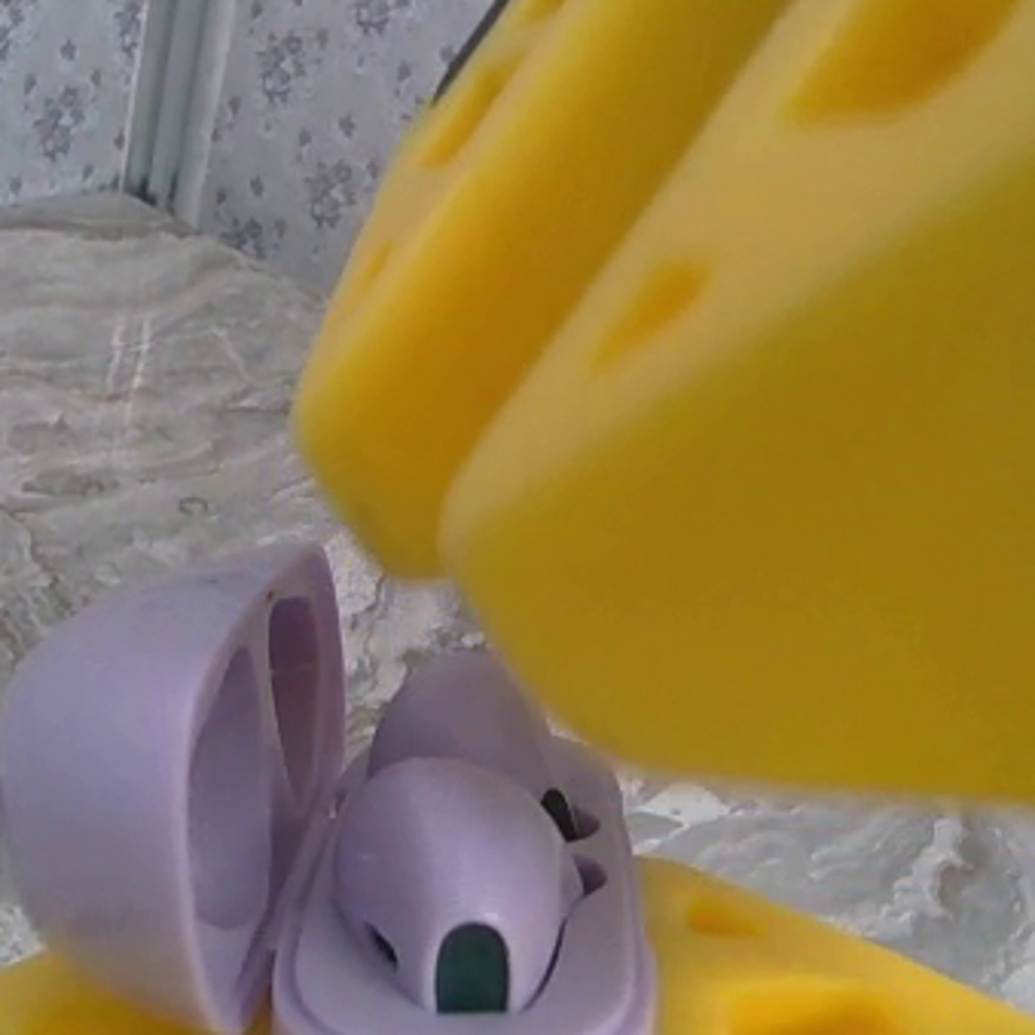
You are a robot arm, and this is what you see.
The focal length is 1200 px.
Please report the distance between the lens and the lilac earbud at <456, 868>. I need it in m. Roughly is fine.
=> 0.06 m
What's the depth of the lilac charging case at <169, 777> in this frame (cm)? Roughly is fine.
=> 6 cm
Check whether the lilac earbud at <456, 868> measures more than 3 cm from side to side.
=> No
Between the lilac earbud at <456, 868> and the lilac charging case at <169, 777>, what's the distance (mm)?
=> 15 mm
